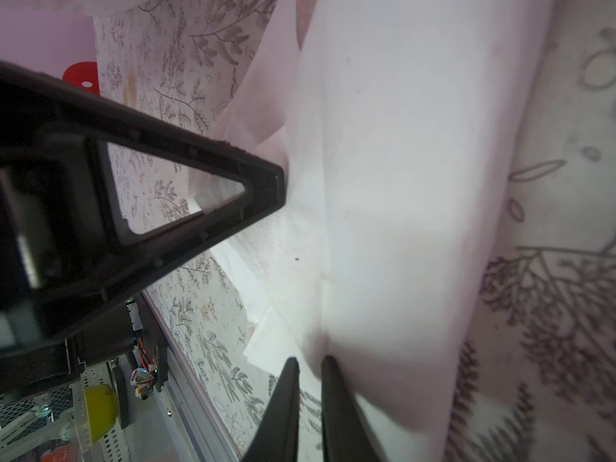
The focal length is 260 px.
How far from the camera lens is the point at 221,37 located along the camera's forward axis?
0.139 metres

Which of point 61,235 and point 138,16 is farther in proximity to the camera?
point 138,16

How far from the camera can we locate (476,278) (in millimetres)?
64

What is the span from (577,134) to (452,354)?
5.5cm

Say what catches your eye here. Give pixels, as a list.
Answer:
- napkin [404,199]

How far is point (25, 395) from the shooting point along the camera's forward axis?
26.3 cm

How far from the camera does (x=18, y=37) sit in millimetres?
411

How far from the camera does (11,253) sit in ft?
0.198

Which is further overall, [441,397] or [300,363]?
[300,363]

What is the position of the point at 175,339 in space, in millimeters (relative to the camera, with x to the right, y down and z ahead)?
(-137, 106, 272)

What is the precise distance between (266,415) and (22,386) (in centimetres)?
34.9

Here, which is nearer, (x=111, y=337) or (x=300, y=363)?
(x=300, y=363)

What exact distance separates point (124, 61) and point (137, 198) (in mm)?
149

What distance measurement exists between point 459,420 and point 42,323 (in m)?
0.112

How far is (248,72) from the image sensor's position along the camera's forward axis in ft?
0.397

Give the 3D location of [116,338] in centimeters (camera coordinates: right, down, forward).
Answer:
(-23.9, 12.6, 32.8)

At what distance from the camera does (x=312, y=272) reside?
103 mm

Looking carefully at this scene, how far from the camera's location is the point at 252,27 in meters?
0.118
